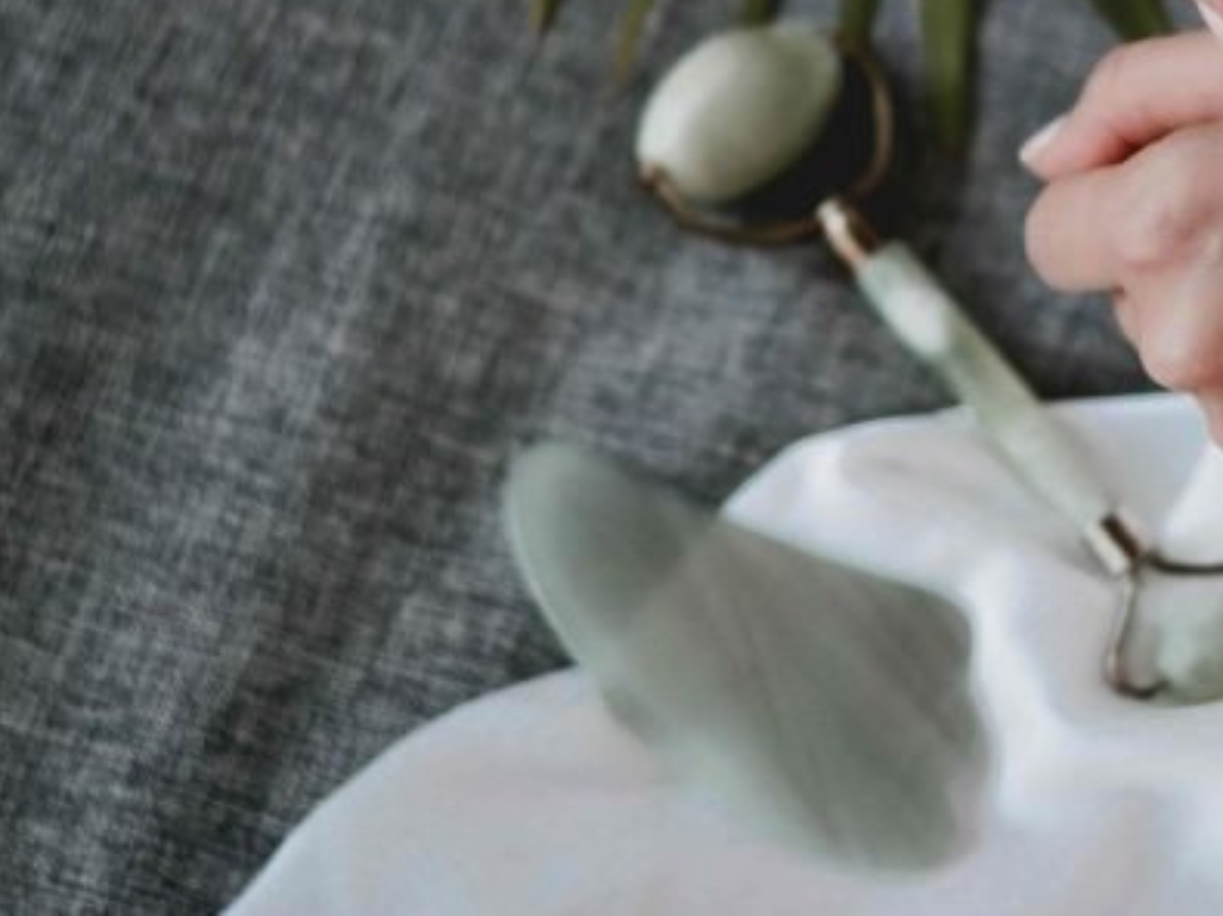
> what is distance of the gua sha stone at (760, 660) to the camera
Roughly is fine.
The depth is 49 centimeters.
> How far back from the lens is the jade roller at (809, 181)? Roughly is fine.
Maybe 53 centimeters.
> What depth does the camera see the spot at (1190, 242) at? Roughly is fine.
I'd say 45 centimeters.
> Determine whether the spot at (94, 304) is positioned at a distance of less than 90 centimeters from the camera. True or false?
True.
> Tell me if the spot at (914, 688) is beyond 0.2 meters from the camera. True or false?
True.
